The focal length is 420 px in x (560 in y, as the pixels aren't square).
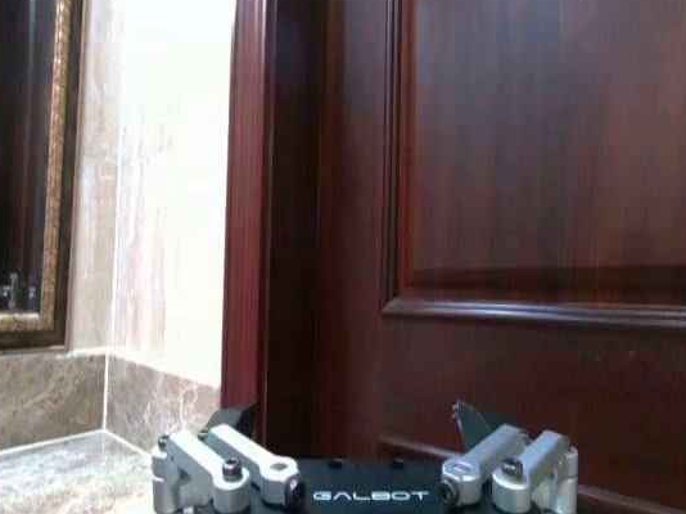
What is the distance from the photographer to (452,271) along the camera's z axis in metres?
0.512

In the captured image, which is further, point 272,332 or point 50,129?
point 50,129

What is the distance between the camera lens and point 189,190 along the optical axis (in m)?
0.696

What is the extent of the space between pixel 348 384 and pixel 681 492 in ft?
1.205

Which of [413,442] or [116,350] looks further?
[116,350]

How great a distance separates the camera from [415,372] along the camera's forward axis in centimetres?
53.1

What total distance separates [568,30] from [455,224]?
0.631 feet

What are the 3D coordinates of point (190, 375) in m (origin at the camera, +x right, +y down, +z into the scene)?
(-0.237, 0.138, 0.637)

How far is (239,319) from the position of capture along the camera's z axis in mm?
568

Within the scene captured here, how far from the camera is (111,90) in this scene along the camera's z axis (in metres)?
0.847

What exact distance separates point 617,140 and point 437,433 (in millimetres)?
307

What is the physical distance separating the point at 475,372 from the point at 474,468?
0.373 meters

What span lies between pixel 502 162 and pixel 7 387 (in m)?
0.803

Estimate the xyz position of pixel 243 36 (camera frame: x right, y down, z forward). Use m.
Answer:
(-0.141, -0.233, 0.592)

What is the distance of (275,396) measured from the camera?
571 mm

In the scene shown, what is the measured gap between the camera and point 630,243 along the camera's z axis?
406 mm

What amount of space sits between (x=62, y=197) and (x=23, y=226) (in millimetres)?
942

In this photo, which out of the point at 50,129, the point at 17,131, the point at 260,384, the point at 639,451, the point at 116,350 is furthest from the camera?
the point at 17,131

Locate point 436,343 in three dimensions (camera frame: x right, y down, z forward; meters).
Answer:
(0.115, 0.080, 0.519)

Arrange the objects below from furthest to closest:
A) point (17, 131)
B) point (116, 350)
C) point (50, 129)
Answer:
point (17, 131)
point (116, 350)
point (50, 129)

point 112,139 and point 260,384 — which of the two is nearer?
point 260,384

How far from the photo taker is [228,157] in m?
0.594

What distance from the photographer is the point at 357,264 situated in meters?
0.595
